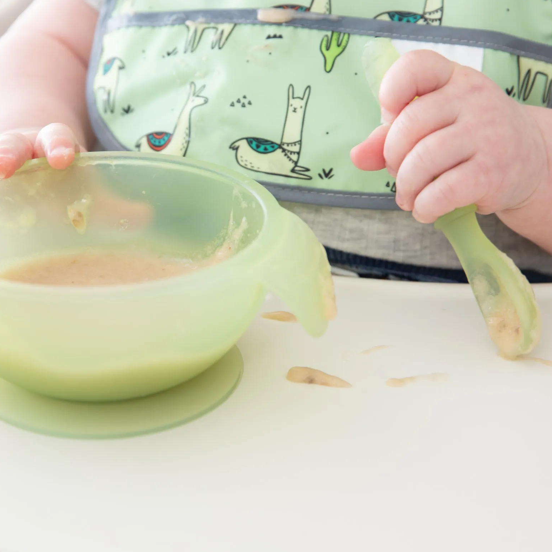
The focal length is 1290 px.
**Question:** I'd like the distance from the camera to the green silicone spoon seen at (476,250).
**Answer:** 473 mm

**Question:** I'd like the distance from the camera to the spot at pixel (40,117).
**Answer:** 616 mm

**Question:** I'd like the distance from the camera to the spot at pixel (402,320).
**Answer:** 490 mm

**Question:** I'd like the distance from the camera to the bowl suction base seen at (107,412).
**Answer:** 423 mm

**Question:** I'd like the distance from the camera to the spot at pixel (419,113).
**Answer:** 464 mm

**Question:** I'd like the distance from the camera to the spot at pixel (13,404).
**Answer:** 427 mm

